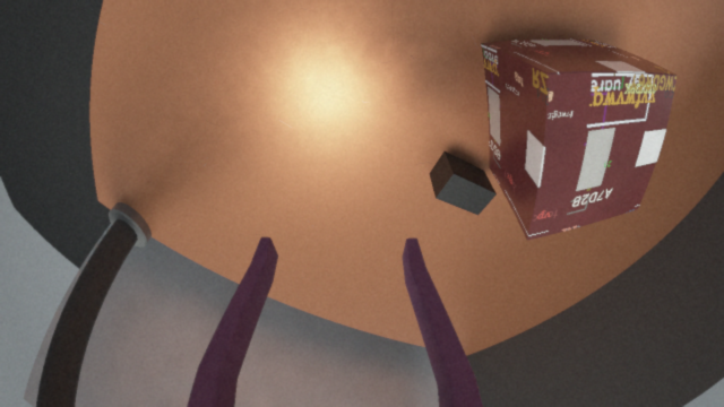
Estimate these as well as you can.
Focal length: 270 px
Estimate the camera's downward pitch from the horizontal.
49°
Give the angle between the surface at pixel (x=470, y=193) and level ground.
0°
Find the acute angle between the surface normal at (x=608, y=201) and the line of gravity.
0°
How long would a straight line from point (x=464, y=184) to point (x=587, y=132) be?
0.117m
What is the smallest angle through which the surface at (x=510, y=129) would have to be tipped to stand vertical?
0°
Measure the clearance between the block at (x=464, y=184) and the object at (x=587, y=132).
0.006m
